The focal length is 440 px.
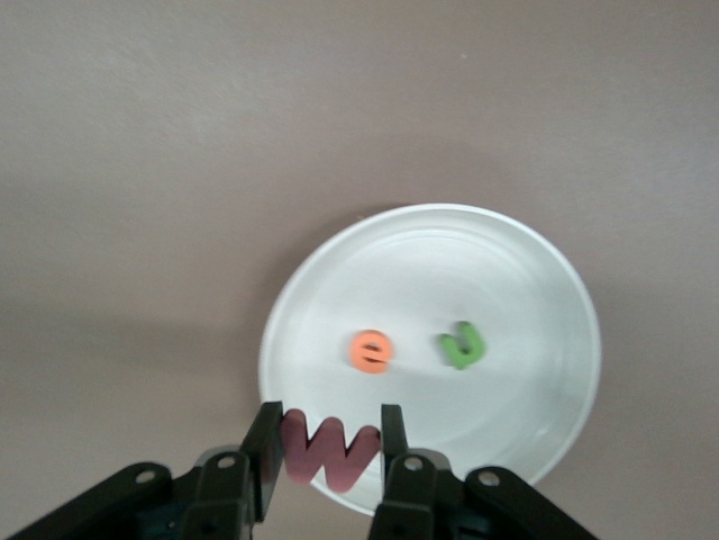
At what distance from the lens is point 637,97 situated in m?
0.253

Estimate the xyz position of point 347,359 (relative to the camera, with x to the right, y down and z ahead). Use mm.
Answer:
(-9, 54, 269)

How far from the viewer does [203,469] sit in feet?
0.371

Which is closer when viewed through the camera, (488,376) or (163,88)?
(163,88)

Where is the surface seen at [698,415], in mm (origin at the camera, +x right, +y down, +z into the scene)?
(232, 99, 297)

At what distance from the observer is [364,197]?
10.06 inches

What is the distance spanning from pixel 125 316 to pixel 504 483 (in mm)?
238

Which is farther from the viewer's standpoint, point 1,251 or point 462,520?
point 1,251

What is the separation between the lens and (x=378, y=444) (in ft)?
0.499

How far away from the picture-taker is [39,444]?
0.899 feet

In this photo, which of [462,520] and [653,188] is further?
[653,188]

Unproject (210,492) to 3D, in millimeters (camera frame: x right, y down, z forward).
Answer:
(-36, 52, 102)

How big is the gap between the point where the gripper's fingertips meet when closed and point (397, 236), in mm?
122

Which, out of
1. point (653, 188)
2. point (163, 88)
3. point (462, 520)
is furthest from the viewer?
point (653, 188)

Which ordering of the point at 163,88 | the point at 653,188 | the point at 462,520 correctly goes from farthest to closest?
the point at 653,188 → the point at 163,88 → the point at 462,520

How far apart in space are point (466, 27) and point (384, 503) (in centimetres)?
24.3

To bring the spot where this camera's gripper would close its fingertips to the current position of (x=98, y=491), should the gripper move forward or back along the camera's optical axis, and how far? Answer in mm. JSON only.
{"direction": "back", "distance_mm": 62}

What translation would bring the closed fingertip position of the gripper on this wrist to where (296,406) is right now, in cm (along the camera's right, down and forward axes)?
(-3.0, 2.3, 10.2)

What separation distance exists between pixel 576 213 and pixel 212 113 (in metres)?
0.223

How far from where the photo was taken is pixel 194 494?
10.7cm

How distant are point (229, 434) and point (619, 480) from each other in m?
0.272

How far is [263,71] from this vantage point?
0.784 feet

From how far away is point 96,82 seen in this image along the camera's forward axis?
0.235m

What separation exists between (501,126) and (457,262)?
0.083 m

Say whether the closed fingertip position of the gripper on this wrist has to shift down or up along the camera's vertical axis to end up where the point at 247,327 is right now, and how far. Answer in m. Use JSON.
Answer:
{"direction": "up", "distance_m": 0.025}

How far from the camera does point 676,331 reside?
11.19 inches

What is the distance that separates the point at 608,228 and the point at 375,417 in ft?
0.617
